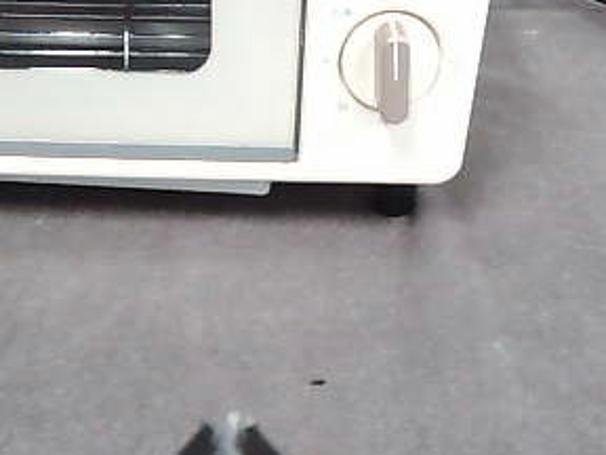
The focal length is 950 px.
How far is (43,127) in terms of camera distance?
14.17 inches

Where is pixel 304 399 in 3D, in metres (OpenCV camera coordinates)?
(0.000, 0.056, 0.308)

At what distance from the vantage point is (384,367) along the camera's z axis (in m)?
0.33

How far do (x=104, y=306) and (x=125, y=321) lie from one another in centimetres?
1.2

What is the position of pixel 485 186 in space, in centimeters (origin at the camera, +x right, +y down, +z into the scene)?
(8.1, -1.8, 43.4)

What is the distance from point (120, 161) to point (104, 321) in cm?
6.8

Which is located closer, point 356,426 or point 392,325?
point 356,426

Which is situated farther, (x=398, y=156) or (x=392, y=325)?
(x=398, y=156)

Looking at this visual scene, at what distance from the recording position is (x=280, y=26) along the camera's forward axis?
34.1cm

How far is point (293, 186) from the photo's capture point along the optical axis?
16.67 inches

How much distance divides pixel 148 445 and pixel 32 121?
5.57 inches

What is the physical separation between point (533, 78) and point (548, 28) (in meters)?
0.09

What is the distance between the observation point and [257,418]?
299 mm

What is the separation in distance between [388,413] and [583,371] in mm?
73

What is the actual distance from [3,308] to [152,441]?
0.286 feet

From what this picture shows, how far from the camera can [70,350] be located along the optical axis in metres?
0.32

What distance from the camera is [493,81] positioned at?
0.54m

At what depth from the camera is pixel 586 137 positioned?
483 mm

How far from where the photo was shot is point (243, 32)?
343mm

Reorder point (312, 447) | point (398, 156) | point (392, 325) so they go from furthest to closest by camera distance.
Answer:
point (398, 156), point (392, 325), point (312, 447)

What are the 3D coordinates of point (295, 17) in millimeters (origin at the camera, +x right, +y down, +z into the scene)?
(-3, -74, 340)

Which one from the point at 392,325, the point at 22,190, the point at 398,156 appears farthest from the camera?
the point at 22,190

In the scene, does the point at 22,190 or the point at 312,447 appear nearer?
the point at 312,447
